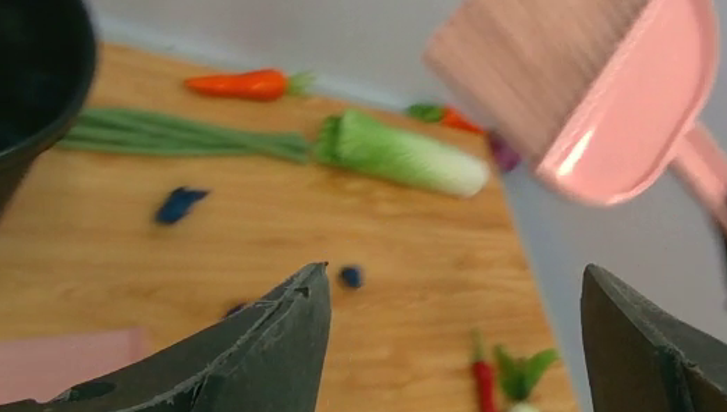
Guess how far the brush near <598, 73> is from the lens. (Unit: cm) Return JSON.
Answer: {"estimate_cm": 22.1}
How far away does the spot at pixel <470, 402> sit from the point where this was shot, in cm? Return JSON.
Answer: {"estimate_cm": 80.8}
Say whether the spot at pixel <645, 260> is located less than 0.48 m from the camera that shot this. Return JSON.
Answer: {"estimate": false}
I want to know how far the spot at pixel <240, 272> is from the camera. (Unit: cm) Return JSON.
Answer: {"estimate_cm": 72.1}
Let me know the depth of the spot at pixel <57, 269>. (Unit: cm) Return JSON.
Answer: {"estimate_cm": 61.8}
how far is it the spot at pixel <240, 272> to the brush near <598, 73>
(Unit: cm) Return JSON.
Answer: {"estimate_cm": 56.4}
